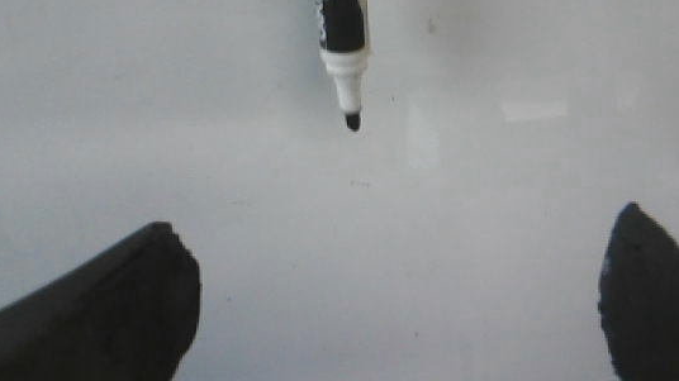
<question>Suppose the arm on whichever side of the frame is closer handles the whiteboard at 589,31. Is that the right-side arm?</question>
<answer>yes</answer>
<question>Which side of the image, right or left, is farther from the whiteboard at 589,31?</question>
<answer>left</answer>
